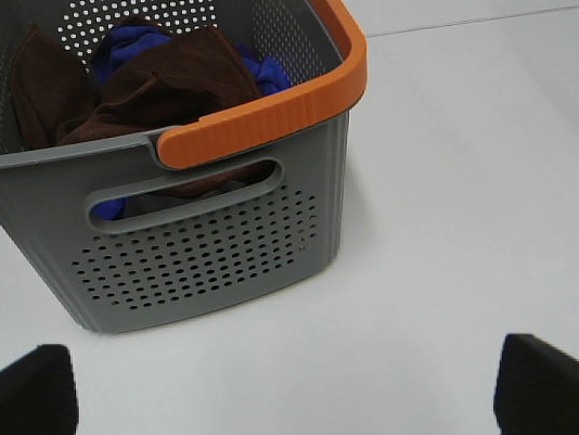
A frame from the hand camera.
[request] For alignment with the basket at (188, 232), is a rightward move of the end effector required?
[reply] No.
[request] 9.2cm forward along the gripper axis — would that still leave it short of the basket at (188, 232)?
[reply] Yes.
